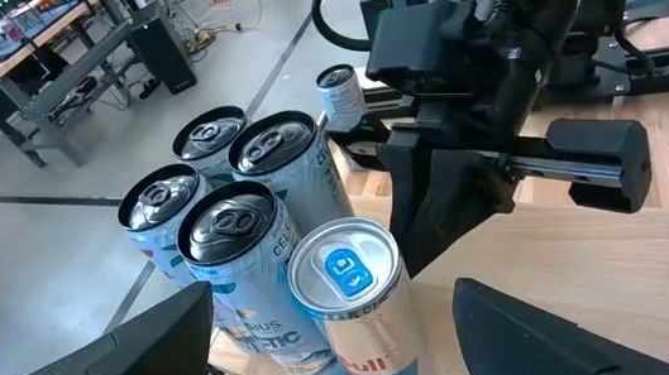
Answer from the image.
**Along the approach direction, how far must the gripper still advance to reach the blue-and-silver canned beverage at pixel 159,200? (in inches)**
5.0 inches

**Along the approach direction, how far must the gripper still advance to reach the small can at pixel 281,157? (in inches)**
4.7 inches

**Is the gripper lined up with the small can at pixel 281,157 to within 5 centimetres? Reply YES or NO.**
YES

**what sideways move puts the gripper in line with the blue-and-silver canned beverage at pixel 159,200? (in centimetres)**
left by 8.7 centimetres

